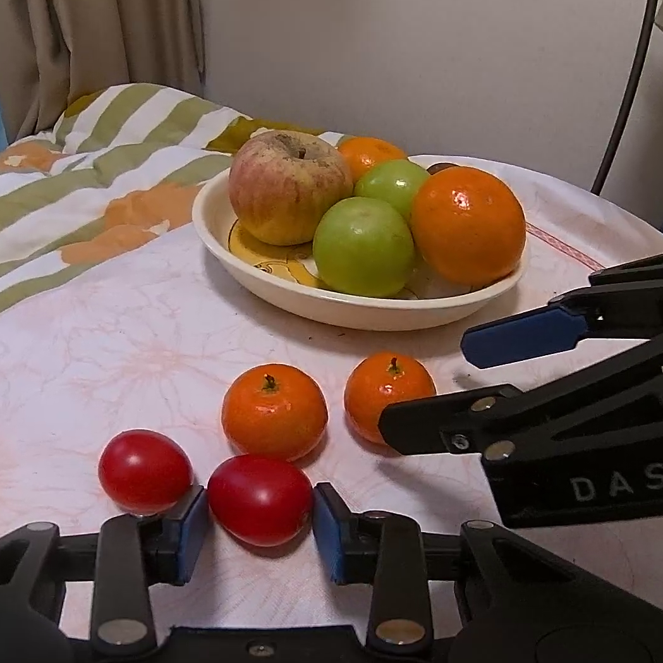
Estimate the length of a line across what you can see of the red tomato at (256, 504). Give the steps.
True size ≈ 3.0 cm
Edge pixels: (247, 545), (268, 457)
Apparent size = sqrt((268 - 247)^2 + (545 - 457)^2) = 90 px
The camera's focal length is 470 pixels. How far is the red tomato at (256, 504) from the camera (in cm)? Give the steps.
Depth = focal length * true size / apparent size = 470 * 3.0 / 90 = 15.7 cm
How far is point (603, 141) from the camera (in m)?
0.606
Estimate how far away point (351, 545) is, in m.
0.105
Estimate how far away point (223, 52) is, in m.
1.128
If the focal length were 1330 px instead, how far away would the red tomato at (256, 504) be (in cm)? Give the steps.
Depth = focal length * true size / apparent size = 1330 * 3.0 / 90 = 44.3 cm
